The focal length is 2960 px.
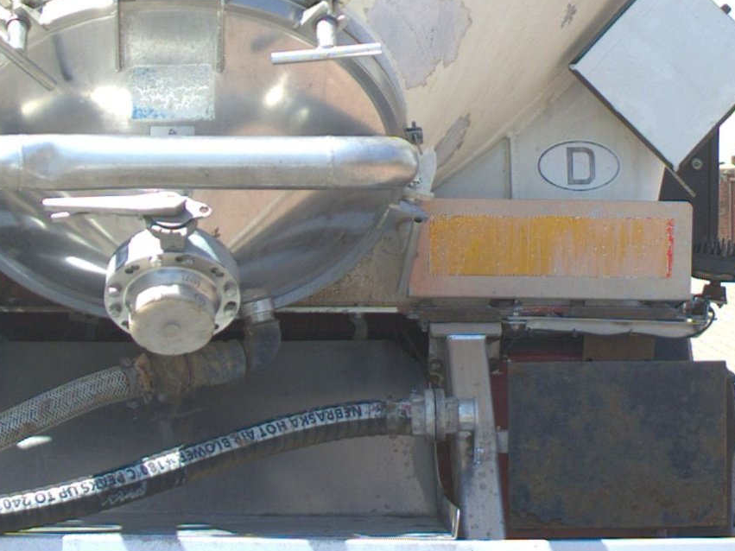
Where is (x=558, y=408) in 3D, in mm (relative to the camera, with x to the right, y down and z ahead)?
(351, 244, 5457)

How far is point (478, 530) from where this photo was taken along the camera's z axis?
5.47 m

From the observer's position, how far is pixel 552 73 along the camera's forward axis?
5.69m

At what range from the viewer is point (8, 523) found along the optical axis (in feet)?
18.7

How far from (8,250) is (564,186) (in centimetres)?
113

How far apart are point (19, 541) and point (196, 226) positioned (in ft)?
2.10

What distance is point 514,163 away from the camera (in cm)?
590

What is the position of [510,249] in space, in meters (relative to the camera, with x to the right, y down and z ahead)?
(0.28, -0.05, 5.80)

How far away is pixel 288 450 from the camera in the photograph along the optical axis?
562cm

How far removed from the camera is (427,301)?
5864mm

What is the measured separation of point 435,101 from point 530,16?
0.27 m

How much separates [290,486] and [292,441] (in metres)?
0.11

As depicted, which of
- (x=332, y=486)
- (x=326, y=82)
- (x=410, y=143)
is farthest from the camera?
(x=332, y=486)

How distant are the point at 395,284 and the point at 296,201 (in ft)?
3.35

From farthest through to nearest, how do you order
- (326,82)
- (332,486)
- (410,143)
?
(332,486)
(410,143)
(326,82)

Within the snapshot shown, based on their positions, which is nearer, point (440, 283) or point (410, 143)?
point (410, 143)

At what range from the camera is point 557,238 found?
18.9ft

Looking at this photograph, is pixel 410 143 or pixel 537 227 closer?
pixel 410 143

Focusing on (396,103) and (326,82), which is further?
(396,103)

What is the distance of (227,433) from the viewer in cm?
578

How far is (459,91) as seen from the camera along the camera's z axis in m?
5.46

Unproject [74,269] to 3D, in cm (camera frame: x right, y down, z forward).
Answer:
(-55, -1, 551)

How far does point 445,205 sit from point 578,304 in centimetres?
37
